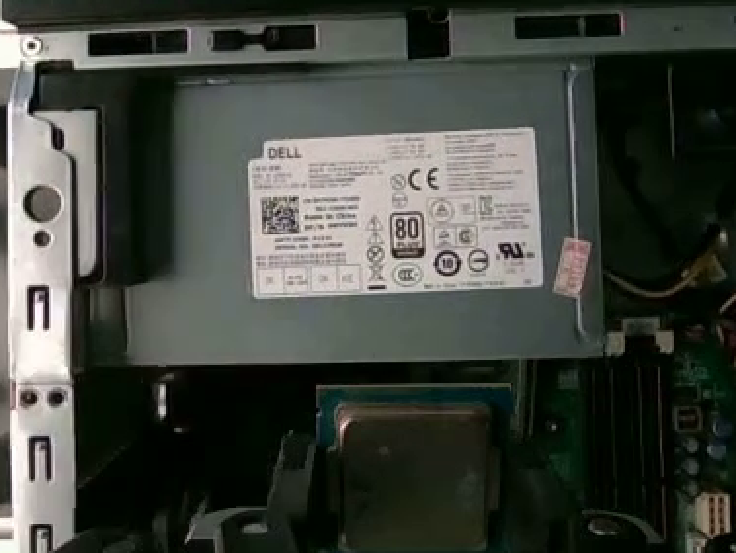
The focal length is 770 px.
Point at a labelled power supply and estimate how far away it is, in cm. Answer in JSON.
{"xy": [362, 212], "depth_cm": 20.9}
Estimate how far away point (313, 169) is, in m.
0.21
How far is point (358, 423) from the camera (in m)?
0.15
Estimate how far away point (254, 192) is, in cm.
21.1
